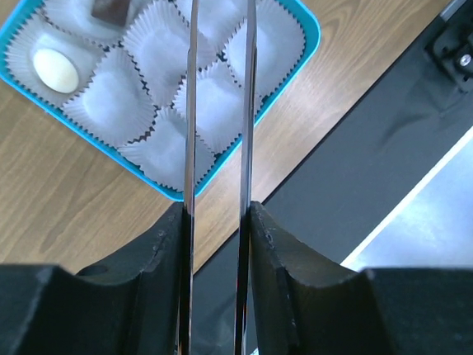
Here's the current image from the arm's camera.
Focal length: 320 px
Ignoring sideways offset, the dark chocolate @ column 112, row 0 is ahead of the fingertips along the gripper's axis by 191 mm.
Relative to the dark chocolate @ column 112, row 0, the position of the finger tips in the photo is lower.
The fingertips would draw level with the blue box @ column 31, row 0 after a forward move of 157 mm.
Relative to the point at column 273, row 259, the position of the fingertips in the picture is higher.
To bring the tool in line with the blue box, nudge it left.
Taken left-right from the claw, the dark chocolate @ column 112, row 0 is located 85 mm left.
